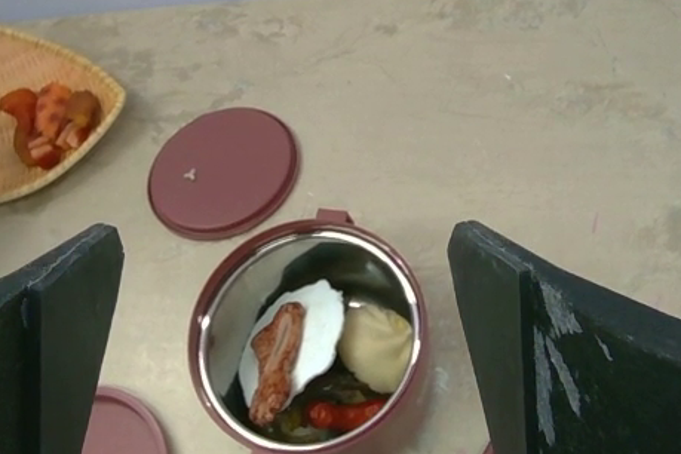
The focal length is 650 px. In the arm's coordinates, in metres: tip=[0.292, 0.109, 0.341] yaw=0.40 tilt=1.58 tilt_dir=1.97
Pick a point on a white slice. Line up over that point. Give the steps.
White slice: pixel (319, 295)
Spot straight below the gripper: below the picture
Offset right in the picture: about -0.044 m
Offset up in the picture: about 0.161 m
Picture right, in the arm's axes = (cos(yaw), sin(yaw)) = (cos(0.40), sin(0.40)) = (0.921, 0.389)
Picture up, in the arm's axes = (-sin(yaw), cos(yaw)) = (-0.389, 0.921)
Move = offset right * picture right + offset up * picture up = -0.044 * (0.921, 0.389) + 0.161 * (-0.389, 0.921) = (-0.103, 0.131) m
Goal = tip + move = (0.292, 0.109) + (-0.103, 0.131) = (0.189, 0.240) m
Distance to move = sqrt((-0.103)^2 + 0.131^2) = 0.167 m
Lined up before the move (within 0.02 m)? 0.167 >= 0.02, so no
